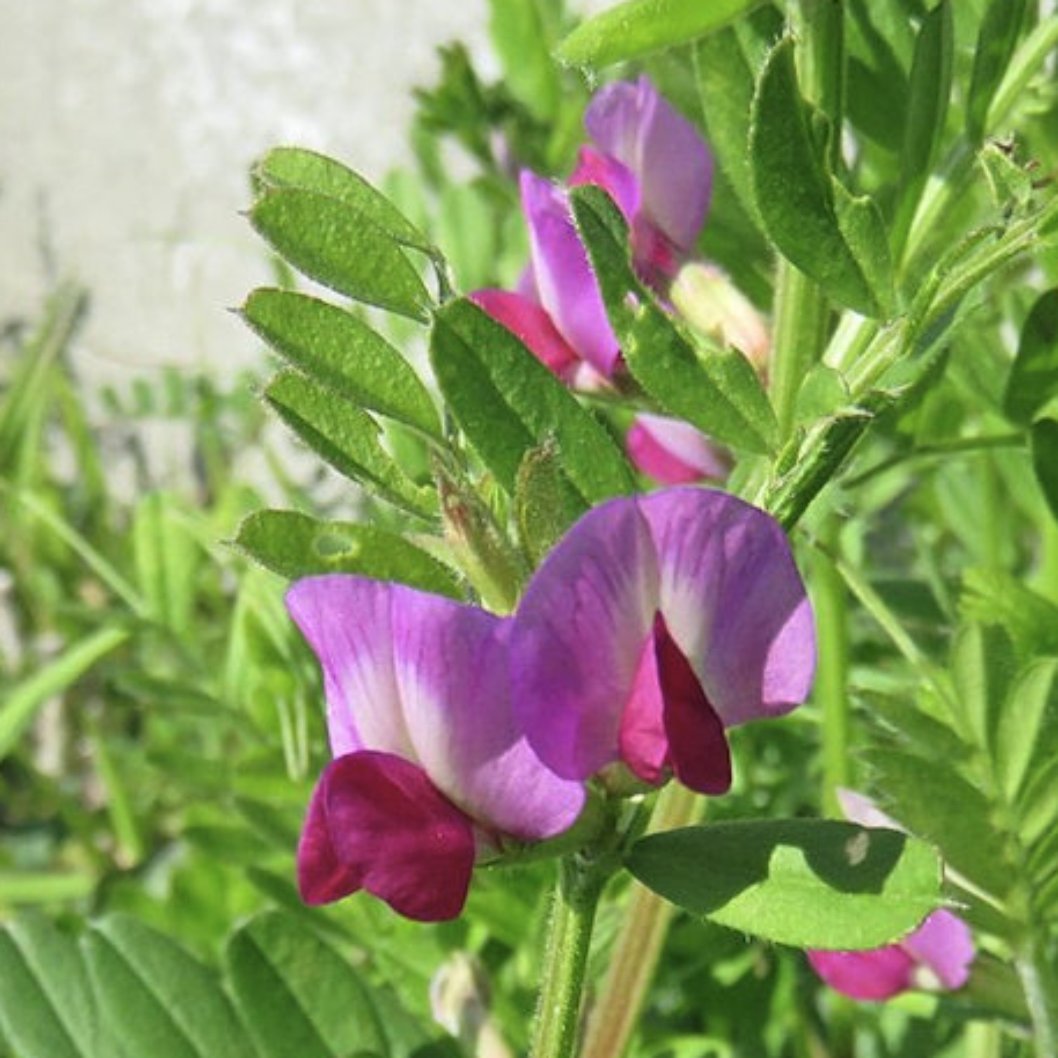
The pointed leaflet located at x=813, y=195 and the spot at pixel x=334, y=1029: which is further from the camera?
The spot at pixel x=334, y=1029 is the more distant one.

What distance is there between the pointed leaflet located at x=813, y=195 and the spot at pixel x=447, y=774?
About 4.5 cm, straight-line.

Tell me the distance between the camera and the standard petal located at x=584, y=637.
It's roughly 19.0 cm from the lens.

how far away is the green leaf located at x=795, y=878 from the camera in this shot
Looks like 19.8 cm.

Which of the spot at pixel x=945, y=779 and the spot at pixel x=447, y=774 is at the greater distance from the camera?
The more distant is the spot at pixel x=945, y=779.

